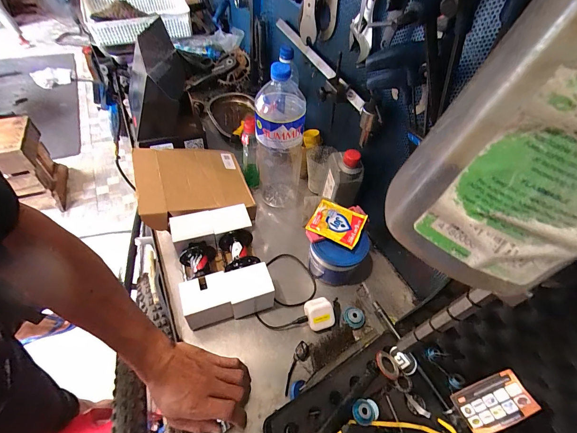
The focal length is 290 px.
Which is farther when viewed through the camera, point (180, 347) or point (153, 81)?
point (153, 81)

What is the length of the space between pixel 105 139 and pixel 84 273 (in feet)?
6.632

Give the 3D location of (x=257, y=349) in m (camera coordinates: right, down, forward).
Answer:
(-0.052, 0.222, 0.477)

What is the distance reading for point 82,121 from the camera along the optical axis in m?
2.100

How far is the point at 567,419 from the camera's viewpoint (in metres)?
0.326

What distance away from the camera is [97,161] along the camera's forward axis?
6.123 ft

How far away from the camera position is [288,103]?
1.749 feet

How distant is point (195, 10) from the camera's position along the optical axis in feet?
3.688

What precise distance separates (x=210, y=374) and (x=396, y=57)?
0.472m

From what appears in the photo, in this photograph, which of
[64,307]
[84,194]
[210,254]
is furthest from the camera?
[84,194]

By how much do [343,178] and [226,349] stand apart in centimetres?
36.3

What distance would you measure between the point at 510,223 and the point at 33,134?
82.00 inches

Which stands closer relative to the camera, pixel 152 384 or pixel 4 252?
pixel 4 252

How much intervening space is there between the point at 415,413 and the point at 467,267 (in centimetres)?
42.7

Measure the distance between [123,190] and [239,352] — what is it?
1.615m

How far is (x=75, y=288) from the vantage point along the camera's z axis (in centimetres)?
35.0

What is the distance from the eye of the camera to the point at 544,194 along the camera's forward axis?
72 millimetres

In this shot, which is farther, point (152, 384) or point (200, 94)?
point (200, 94)

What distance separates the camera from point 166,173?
59.5 cm

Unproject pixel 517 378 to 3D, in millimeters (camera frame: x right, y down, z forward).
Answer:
(288, 204, 361)

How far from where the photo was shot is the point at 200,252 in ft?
1.698

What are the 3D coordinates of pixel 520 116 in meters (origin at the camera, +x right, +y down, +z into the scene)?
(0.053, -0.023, 0.066)

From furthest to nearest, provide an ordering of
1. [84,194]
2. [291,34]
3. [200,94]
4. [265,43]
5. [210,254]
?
1. [84,194]
2. [200,94]
3. [265,43]
4. [291,34]
5. [210,254]
